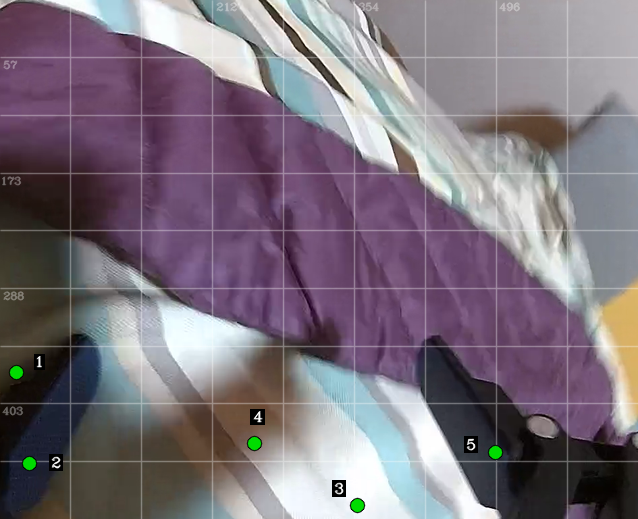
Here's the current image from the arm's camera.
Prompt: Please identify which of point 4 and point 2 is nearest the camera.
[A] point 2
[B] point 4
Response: [A]

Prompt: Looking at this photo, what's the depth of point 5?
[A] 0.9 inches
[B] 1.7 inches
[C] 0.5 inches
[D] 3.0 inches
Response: [D]

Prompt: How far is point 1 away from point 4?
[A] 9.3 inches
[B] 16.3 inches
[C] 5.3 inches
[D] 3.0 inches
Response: [D]

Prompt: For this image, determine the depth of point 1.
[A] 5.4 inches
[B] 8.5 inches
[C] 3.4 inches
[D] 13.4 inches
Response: [C]

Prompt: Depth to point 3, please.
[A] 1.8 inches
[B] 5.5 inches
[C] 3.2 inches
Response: [B]

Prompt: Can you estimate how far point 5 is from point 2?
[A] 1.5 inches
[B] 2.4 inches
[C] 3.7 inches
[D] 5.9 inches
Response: [C]

